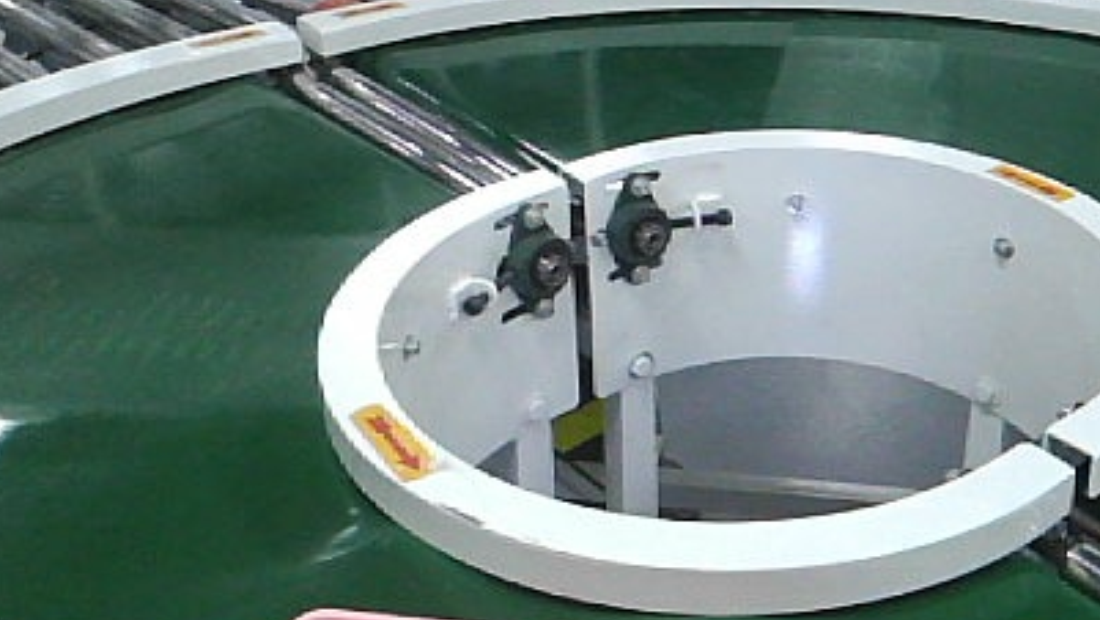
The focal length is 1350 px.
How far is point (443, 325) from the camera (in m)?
1.082
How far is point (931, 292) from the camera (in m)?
1.256
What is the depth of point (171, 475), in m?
0.872
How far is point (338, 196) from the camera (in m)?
1.241
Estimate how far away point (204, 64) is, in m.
1.480
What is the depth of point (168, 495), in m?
0.854
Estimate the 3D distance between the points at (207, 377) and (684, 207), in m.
0.455
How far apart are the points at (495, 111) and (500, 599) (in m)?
0.774
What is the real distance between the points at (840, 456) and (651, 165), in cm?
109.4
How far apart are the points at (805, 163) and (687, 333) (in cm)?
20.3
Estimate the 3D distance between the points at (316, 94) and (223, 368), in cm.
65.1
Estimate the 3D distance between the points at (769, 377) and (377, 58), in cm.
108.3
